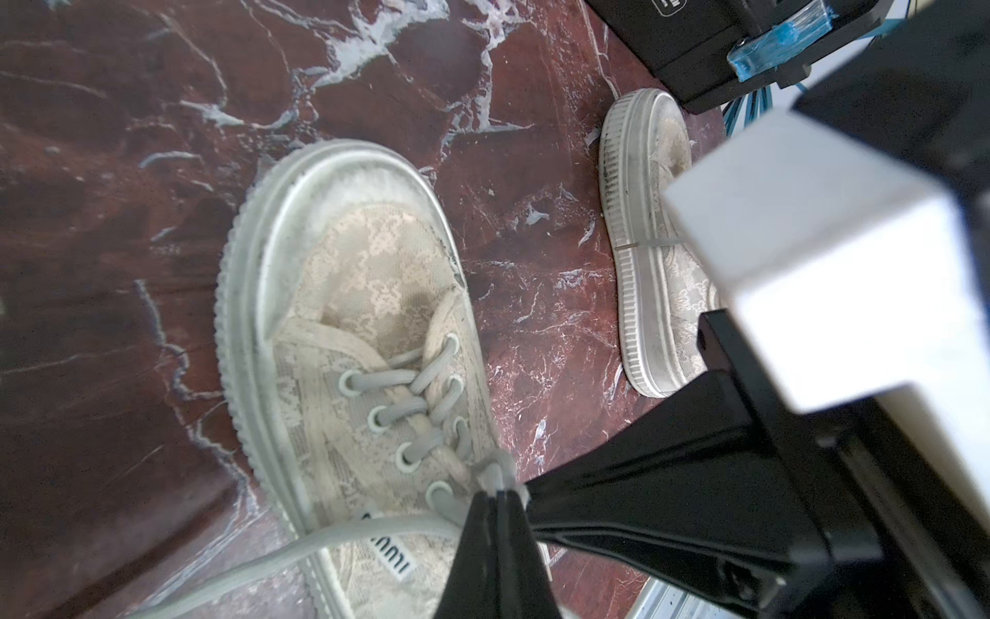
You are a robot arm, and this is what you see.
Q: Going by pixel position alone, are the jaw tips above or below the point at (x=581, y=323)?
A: The jaw tips appear below the point at (x=581, y=323) in the 2D image.
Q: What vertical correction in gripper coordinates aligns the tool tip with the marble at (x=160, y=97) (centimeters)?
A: Shift 9.6 cm up.
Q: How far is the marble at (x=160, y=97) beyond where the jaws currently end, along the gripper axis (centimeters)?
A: 9.0 cm more.
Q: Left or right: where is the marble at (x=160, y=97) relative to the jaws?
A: Left, that's it.
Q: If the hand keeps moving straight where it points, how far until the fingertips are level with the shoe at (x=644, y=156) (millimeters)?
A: Around 237 mm to go.
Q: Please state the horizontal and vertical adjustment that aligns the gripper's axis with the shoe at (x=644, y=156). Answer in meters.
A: The gripper should go 0.121 m to the right and 0.065 m up.
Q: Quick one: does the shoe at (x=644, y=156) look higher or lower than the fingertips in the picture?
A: The shoe at (x=644, y=156) is higher in the picture.
